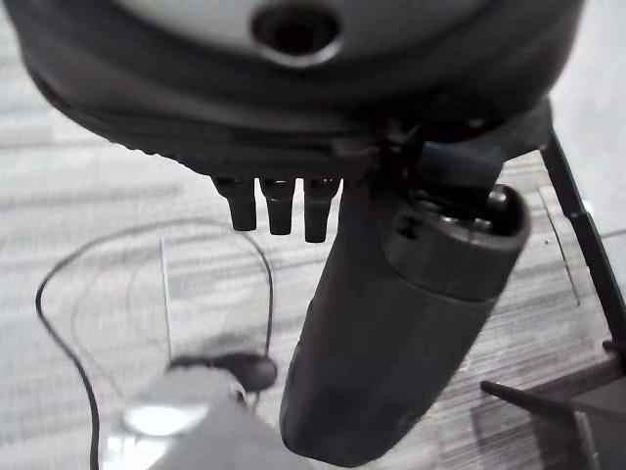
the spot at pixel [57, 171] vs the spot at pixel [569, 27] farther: The spot at pixel [57, 171].
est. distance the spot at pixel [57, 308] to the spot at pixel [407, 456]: 72.6 cm.
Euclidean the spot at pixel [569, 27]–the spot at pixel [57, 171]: 80.2 cm.
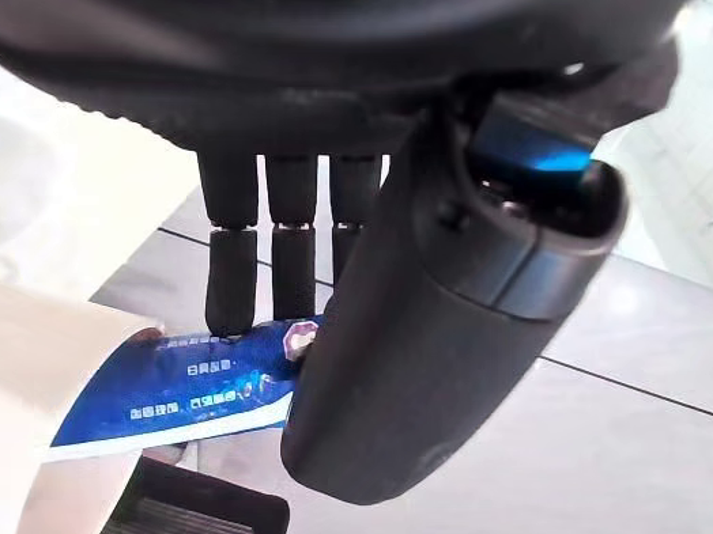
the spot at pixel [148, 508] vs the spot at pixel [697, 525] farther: The spot at pixel [697, 525].
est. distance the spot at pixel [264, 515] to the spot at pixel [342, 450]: 45.1 cm.
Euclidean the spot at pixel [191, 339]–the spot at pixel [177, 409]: 1.6 cm.
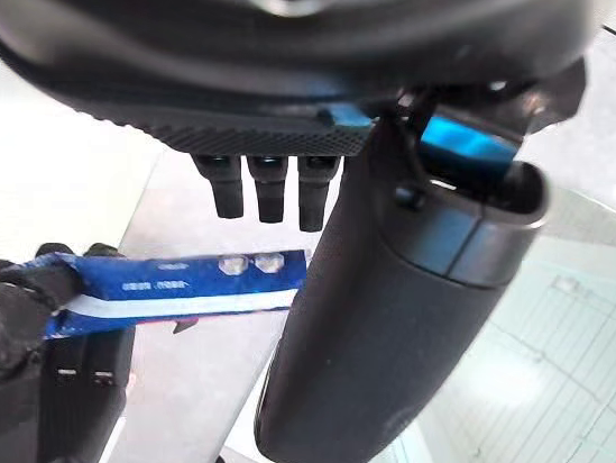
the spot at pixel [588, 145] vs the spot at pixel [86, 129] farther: The spot at pixel [588, 145].
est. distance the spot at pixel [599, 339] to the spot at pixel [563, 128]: 31.9 cm.
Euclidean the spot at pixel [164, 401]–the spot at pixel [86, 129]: 41.5 cm.
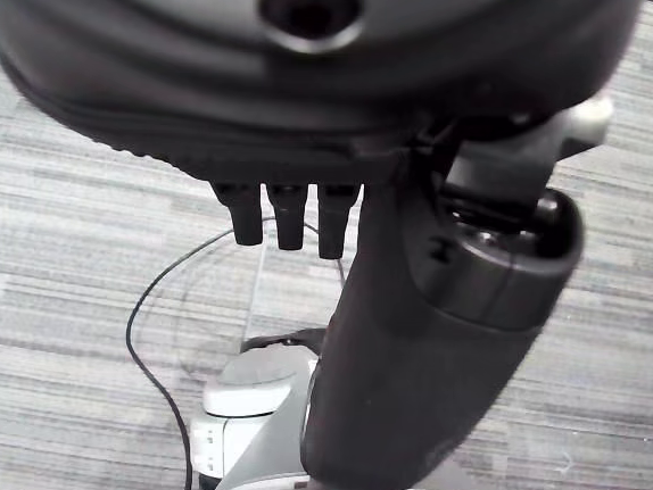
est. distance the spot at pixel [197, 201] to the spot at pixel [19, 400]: 42.5 cm.
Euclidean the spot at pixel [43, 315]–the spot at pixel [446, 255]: 70.6 cm.
